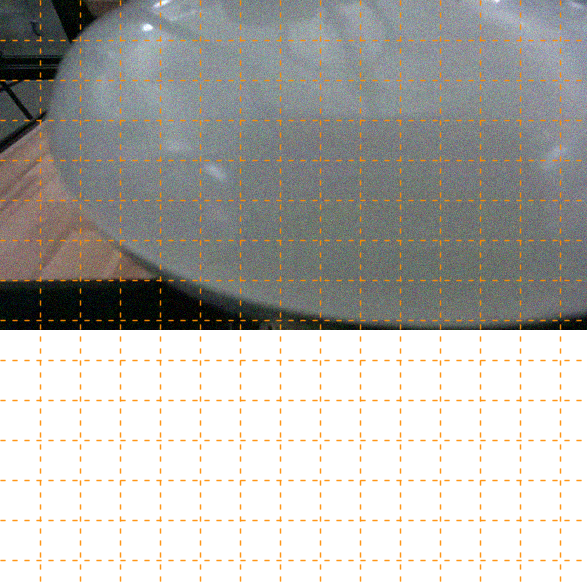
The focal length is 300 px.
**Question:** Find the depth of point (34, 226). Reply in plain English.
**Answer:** The distance between the lens and point (34, 226) is 234 mm.

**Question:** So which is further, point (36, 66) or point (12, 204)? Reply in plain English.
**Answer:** When point (36, 66) and point (12, 204) are compared by camera distance, the farther is point (36, 66).

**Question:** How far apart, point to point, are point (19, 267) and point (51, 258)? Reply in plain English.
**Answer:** Taking depth into account, point (19, 267) and point (51, 258) are 19 mm apart.

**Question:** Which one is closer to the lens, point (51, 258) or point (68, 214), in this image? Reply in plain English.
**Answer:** Looking at point (51, 258) and point (68, 214), the camera sits closer to point (51, 258).

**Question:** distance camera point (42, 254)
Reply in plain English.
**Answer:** Point (42, 254) sits 214 mm from the camera.

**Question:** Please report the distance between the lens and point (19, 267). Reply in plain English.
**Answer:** Relative to the camera, point (19, 267) sits at a depth of 205 mm.

